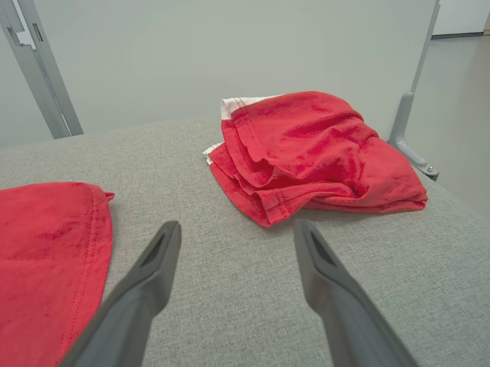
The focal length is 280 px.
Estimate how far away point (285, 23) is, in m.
0.670
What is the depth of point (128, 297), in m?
0.072
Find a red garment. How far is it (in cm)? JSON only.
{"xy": [302, 157], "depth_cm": 23.8}
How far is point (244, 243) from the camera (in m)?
0.225
